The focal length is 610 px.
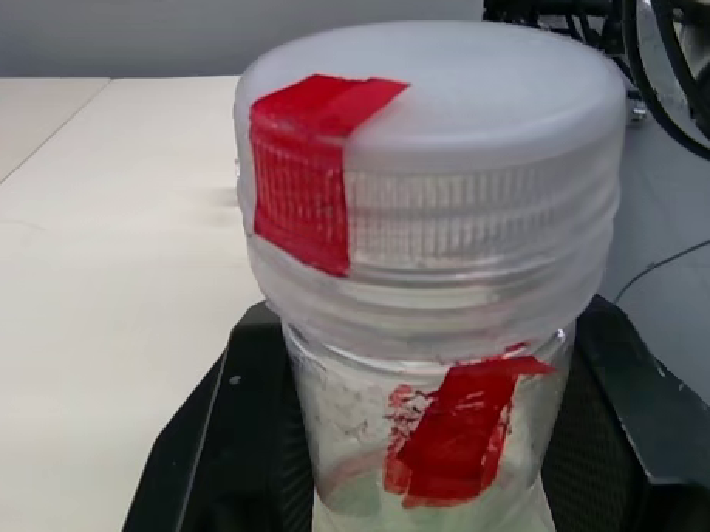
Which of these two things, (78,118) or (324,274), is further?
(78,118)

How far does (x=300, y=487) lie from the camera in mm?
67

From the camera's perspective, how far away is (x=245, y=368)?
2.67 inches

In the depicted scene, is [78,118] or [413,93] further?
[78,118]

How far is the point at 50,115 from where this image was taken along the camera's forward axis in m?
0.556

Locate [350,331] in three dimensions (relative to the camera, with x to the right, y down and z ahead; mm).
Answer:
(0, 6, 59)

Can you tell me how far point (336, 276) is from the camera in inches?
2.21

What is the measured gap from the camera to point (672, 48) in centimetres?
24.0

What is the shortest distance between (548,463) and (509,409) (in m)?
0.018

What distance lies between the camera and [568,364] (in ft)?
0.221

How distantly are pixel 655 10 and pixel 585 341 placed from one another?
21.7 centimetres

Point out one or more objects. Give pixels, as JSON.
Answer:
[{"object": "cap", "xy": [435, 156]}]

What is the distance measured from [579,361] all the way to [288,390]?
32 millimetres

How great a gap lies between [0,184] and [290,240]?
477mm

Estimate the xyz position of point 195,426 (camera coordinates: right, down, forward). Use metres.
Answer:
(-0.016, 0.016, 0.063)

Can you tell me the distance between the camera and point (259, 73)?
6.3cm

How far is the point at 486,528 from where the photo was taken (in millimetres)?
74
